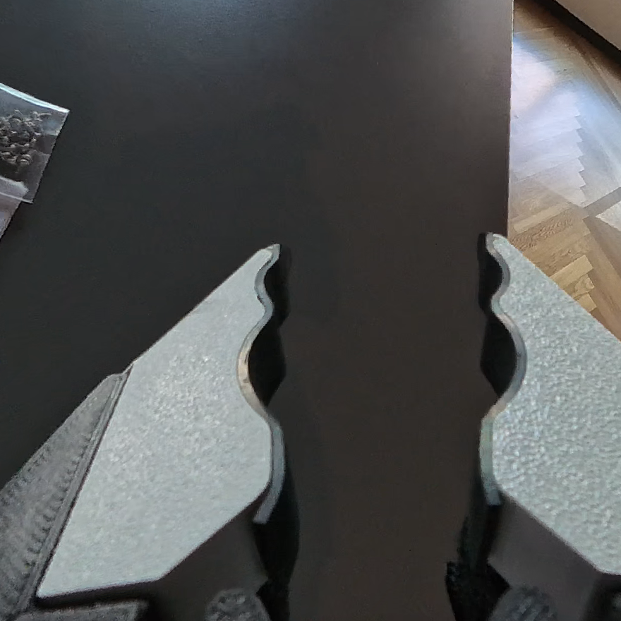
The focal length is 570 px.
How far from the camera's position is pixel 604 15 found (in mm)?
2901

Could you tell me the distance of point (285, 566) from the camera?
0.17 meters

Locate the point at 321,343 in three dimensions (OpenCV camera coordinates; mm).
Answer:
(6, 12, 209)

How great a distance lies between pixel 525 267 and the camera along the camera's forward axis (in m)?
0.11

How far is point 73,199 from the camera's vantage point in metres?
0.19

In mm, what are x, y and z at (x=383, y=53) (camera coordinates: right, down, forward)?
(41, -135, 292)

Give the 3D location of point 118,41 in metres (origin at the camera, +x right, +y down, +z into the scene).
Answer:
(-0.069, -0.102, 0.224)

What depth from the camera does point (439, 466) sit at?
0.21 meters

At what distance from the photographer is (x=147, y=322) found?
18.6 centimetres

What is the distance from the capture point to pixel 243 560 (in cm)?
7.3

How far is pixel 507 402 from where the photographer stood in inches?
3.24

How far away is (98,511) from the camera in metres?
0.08
